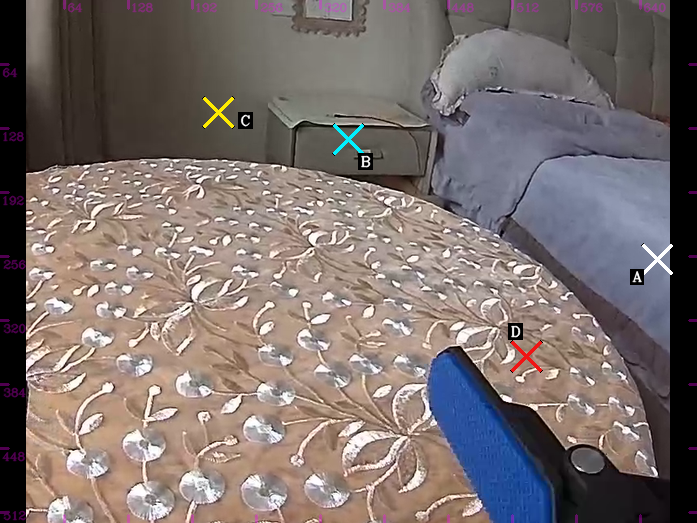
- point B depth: 1.44m.
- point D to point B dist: 1.15m.
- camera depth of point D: 0.39m.
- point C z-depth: 1.61m.
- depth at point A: 0.83m.
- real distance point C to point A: 1.40m.
